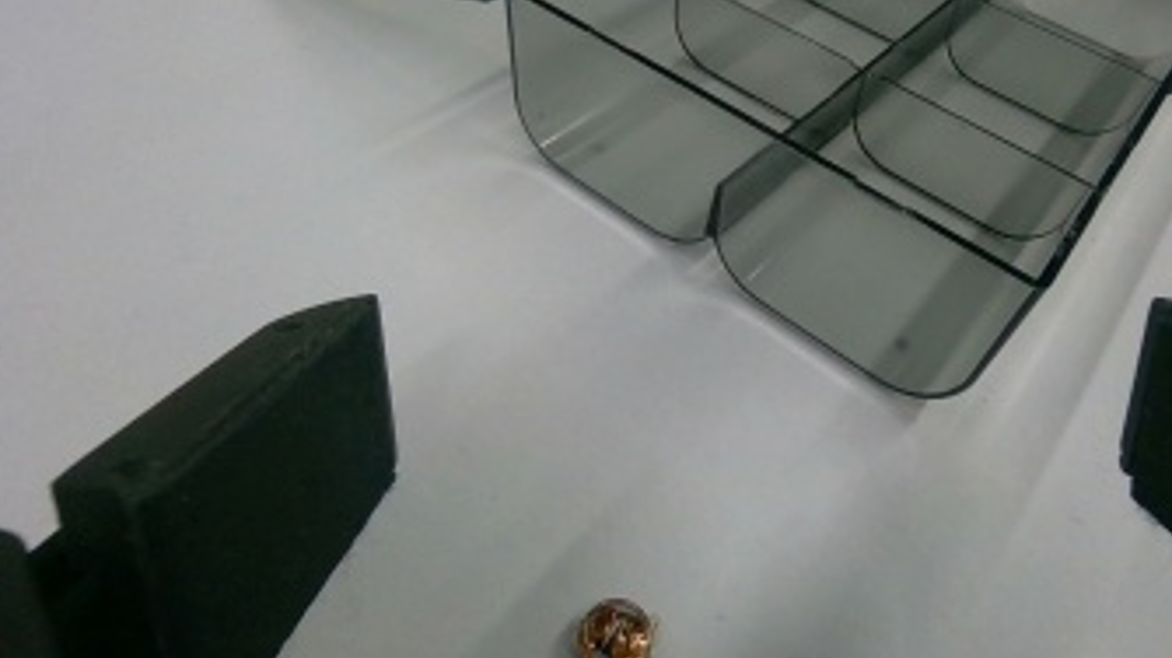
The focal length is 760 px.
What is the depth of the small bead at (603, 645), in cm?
11.8
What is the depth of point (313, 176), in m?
0.182
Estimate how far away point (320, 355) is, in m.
0.073
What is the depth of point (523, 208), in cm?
18.3
